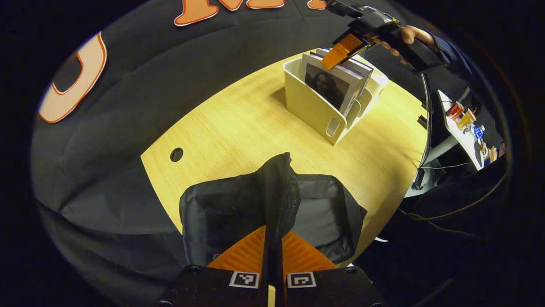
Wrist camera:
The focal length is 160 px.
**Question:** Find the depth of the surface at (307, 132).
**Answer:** 49 centimeters

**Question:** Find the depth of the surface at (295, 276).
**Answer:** 6 centimeters

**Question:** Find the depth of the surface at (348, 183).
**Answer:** 41 centimeters

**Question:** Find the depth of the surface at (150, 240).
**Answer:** 53 centimeters

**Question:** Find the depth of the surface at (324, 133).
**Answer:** 46 centimeters

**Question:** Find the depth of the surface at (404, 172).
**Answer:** 41 centimeters

